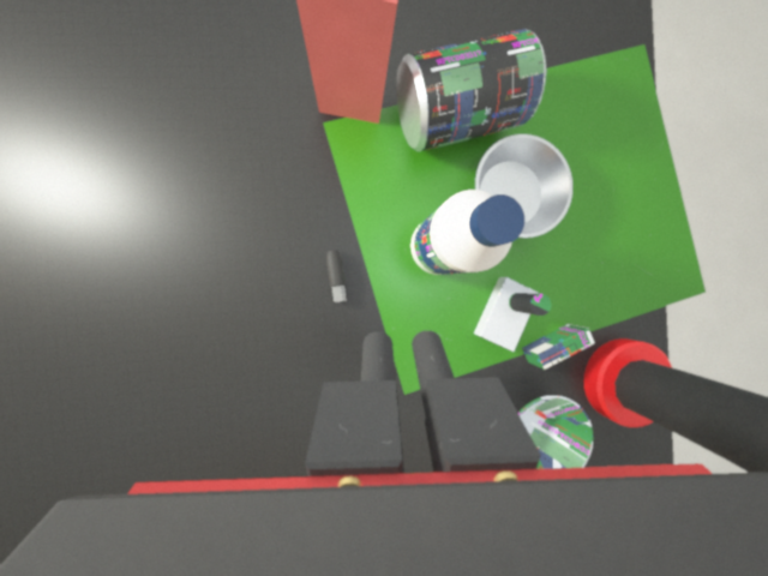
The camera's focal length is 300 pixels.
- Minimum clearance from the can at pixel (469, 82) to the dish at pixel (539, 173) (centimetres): 0.7 centimeters
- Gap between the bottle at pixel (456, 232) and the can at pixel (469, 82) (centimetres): 5.7 centimeters
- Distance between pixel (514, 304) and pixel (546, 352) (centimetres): 5.6 centimeters
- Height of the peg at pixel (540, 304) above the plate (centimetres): 3.7 centimeters
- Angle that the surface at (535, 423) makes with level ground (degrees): 0°
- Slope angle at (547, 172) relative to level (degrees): 64°
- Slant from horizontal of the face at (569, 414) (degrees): 49°
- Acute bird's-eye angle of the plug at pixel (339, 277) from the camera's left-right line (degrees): 82°
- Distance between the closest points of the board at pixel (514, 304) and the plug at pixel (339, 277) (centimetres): 13.7 centimeters
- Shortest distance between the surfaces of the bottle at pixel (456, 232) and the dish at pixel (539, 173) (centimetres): 1.3 centimeters
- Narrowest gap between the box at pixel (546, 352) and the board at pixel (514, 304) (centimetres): 1.5 centimeters
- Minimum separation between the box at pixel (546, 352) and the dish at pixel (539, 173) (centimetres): 10.4 centimeters
